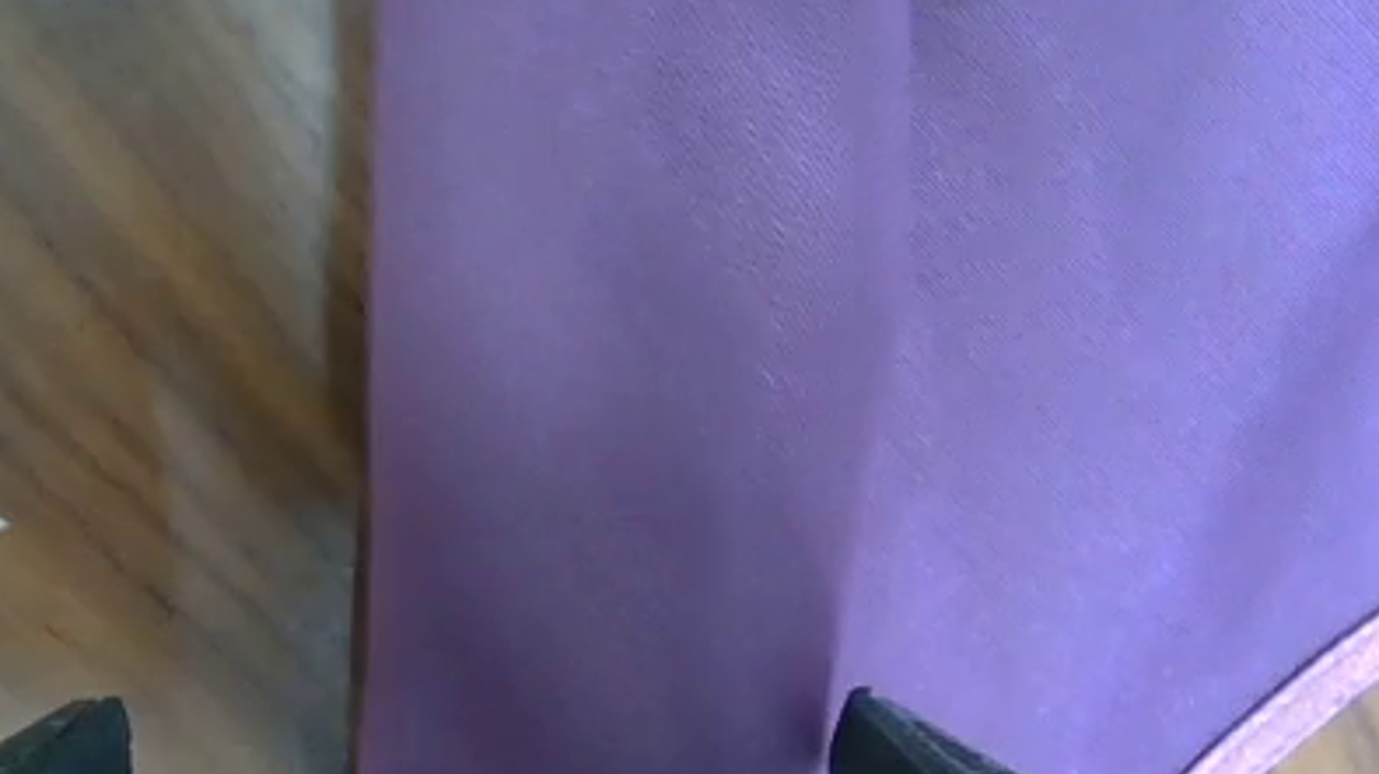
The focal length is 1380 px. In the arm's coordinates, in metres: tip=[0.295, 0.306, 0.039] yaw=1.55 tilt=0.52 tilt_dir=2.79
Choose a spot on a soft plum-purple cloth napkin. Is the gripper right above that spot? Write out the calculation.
Soft plum-purple cloth napkin: at (1065, 355)
Spot straight below the gripper: (445, 637)
Error right in the picture: about 0.078 m
Error up in the picture: about 0.033 m
Picture right, in the arm's axes = (cos(yaw), sin(yaw)) = (cos(1.55), sin(1.55)) = (0.021, 1.000)
Picture up, in the arm's axes = (-sin(yaw), cos(yaw)) = (-1.000, 0.021)
Move = error right * picture right + error up * picture up = 0.078 * (0.021, 1.000) + 0.033 * (-1.000, 0.021) = (-0.031, 0.079) m
New position = tip + move = (0.295, 0.306) + (-0.031, 0.079) = (0.264, 0.385) m
Length of the move = sqrt((-0.031)^2 + 0.079^2) = 0.085 m
Lined up (within 0.02 m)? 0.085 >= 0.02, so no
